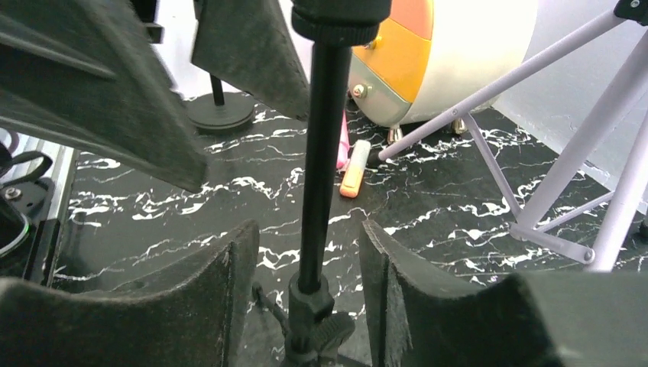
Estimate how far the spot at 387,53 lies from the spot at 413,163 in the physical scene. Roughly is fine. 16 cm
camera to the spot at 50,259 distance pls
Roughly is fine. 34 cm
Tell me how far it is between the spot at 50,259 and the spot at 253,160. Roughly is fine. 25 cm
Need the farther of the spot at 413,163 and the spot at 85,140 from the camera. the spot at 413,163
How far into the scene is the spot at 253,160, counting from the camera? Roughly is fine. 47 cm
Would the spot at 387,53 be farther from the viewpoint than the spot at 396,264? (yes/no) yes
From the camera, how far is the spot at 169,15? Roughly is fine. 52 cm
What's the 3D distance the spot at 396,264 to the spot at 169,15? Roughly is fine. 58 cm
